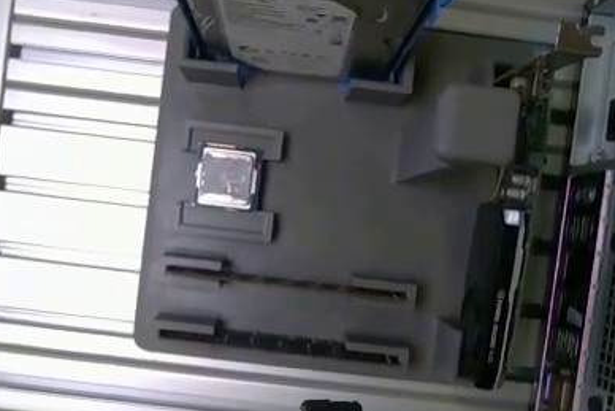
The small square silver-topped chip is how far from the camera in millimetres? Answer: 354
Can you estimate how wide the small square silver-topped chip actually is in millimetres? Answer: 35
